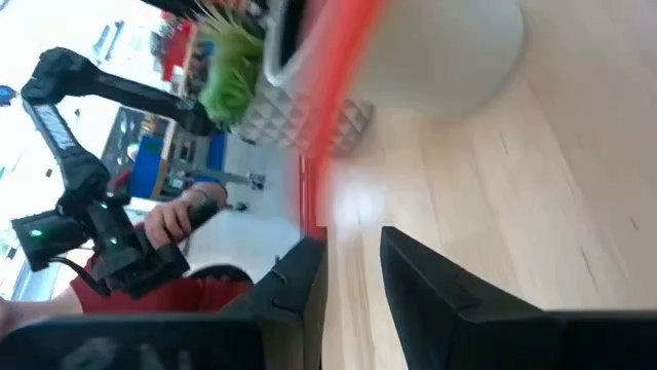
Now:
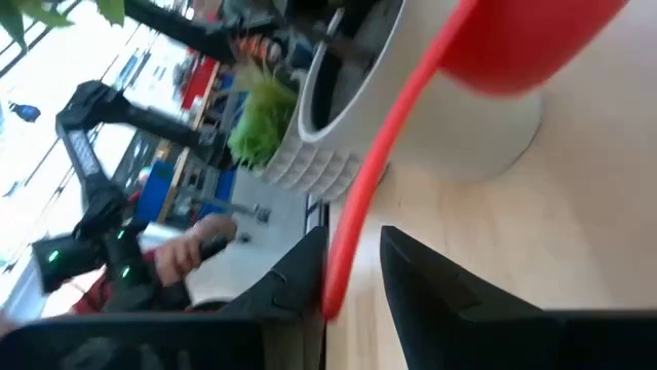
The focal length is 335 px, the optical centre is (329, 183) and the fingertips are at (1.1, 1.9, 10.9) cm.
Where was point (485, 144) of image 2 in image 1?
[466, 72]
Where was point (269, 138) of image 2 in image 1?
[242, 91]
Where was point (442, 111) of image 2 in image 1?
[416, 37]
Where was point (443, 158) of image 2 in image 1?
[422, 91]
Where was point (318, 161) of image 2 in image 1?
[297, 112]
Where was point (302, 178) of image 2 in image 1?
[282, 131]
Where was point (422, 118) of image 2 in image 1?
[394, 46]
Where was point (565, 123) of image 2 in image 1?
[550, 41]
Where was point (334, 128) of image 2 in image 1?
[301, 67]
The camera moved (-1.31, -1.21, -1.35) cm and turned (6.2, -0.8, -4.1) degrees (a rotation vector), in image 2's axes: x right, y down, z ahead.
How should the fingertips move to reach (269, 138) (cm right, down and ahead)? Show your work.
In image 1: (242, 91)
Lens distortion: small
With the camera's turn undone = (242, 91) rotated by (-6.2, 0.8, 4.1) degrees = (254, 124)
Parallax in x = 254 - 269 = -15 px
Pixels from centre = 254 - 329 = -75 px
Depth = (focal length · move right - pixels from centre · move ahead) / parallax = (335 · (-1.31) - (-75) · (-1.35)) / (-15) = (-438.85 - 101.25) / (-15) = -540.1 / (-15) = 36.0 cm
Right of the camera = (x - centre x) · depth / focal length = (269 - 329) · 36.0 / 335 = -6.4 cm
Down from the camera = (y - centre y) · depth / focal length = (138 - 183) · 36.0 / 335 = -4.8 cm
Offset = (right, down, depth) - fingertips = (-6.4, -4.8, 36.0) - (1.1, 1.9, 10.9) = (-7.5, -6.7, 25.1) cm
Would closing now pinch that exact spot? no
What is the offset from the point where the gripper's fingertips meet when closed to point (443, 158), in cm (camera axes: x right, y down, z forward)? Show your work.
In image 1: (422, 91)
Lens distortion: small
With the camera's turn undone = (422, 91) rotated by (-6.2, 0.8, 4.1) degrees = (430, 136)
Parallax in y = 136 - 158 = -22 px
Pixels from centre = 136 - 183 = -47 px
Depth = (focal length · move down - pixels from centre · move ahead) / parallax = (335 · (-1.21) - (-47) · (-1.35)) / (-22) = (-405.35 - 63.45) / (-22) = -468.8 / (-22) = 21.3 cm
Right of the camera = (x - centre x) · depth / focal length = (443 - 329) · 21.3 / 335 = 7.2 cm
Down from the camera = (y - centre y) · depth / focal length = (158 - 183) · 21.3 / 335 = -1.6 cm
Offset = (right, down, depth) - fingertips = (7.2, -1.6, 21.3) - (1.1, 1.9, 10.9) = (6.1, -3.5, 10.4) cm
Would closing now pinch that exact spot? no
